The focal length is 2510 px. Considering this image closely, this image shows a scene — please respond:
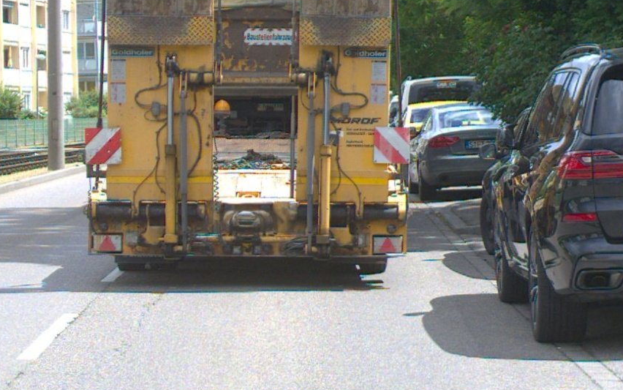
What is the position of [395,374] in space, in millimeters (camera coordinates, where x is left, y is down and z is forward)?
(-467, 992, 14015)

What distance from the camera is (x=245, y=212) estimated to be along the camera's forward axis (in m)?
19.6

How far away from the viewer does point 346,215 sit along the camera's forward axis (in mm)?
19244

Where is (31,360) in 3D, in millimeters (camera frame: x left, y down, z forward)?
(1629, 958, 14625)

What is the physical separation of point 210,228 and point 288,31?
438 inches

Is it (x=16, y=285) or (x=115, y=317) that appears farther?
(x=16, y=285)

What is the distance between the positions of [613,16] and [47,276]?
9.74 metres

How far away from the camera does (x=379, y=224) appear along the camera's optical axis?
64.1 feet

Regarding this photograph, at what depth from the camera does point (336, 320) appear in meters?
17.2

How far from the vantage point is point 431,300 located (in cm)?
1892

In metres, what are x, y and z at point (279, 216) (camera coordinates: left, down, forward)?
(0.25, 0.16, 19.62)

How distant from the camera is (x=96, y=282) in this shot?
793 inches

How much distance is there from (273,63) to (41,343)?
15.2 meters

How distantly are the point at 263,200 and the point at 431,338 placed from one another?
3.99 m

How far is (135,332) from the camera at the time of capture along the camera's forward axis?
16.1m

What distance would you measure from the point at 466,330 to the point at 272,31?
14245 millimetres

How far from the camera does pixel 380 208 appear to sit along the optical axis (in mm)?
19404

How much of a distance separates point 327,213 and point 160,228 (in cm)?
133

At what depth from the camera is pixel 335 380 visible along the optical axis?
13857mm
